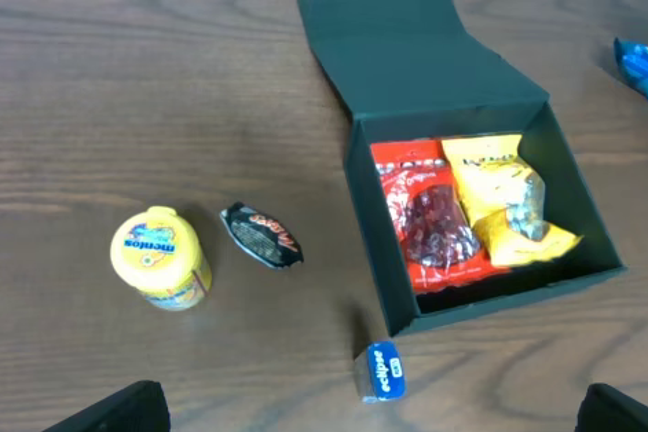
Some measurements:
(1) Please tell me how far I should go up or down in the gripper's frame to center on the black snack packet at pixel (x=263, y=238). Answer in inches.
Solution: 3.7in down
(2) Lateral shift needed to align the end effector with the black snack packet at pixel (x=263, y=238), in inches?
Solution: 3.7in to the left
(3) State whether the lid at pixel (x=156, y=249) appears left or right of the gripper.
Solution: Left
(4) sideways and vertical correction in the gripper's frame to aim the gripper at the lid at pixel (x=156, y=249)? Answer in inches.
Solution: 5.6in to the left / 2.4in down
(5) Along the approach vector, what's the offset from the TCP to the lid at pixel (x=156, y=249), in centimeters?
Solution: 19.8cm
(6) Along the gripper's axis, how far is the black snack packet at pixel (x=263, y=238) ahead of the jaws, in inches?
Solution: 11.4in
